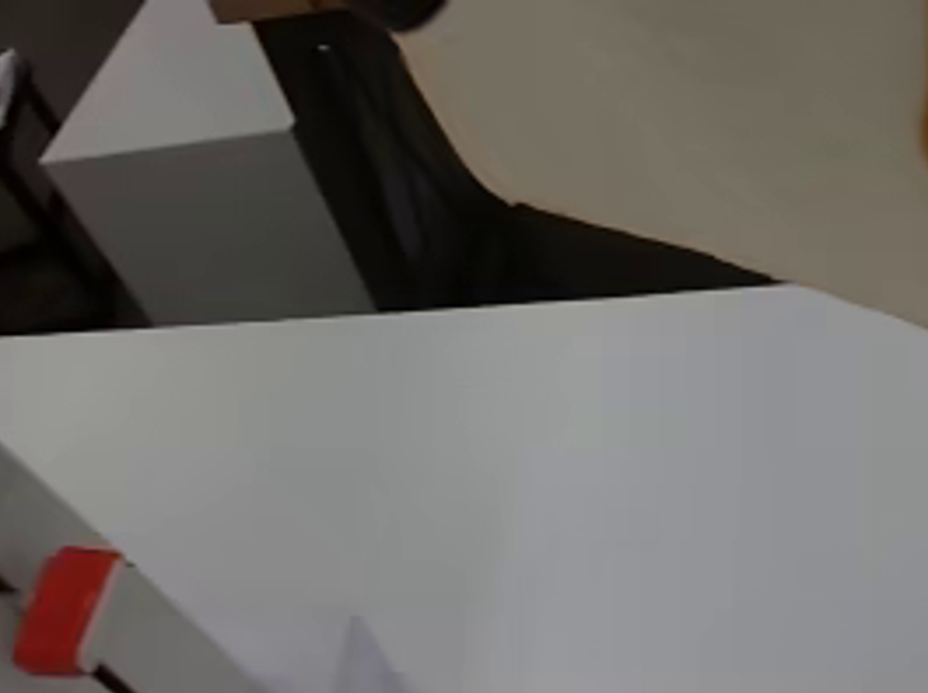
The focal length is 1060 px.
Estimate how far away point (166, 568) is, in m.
0.549
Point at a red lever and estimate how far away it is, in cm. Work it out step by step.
Pixel: (64, 610)
Endpoints: (44, 673), (86, 547)
Size in the image = √((86 − 44)² + (673 − 547)²) = 133 px
Real size ≈ 3.5 cm
Depth = focal length × real size / size in the image = 1060 × 3.5 / 133 = 27.9 cm
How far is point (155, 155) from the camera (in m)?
1.353
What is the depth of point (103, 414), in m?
0.644
